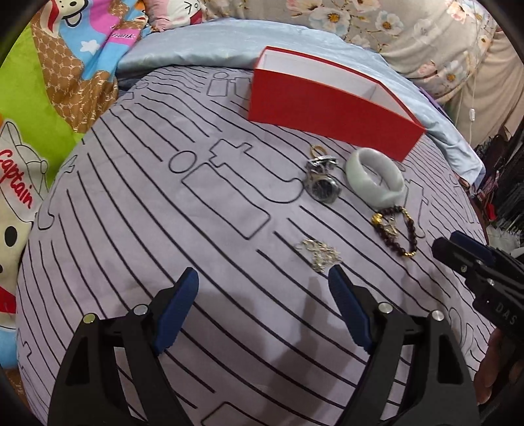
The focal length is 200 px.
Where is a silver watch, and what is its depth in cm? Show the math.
Pixel: (323, 183)
Endpoints: (303, 182), (334, 178)
Size in the image = √((334 - 303)² + (182 - 178)²) = 31 px
Real size ≈ 2.7 cm
Depth = focal length × real size / size in the image = 200 × 2.7 / 31 = 17.4 cm
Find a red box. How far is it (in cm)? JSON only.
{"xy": [331, 108], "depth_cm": 19.1}
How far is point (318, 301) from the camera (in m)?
0.12
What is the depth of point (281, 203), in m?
0.16
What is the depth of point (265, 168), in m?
0.18
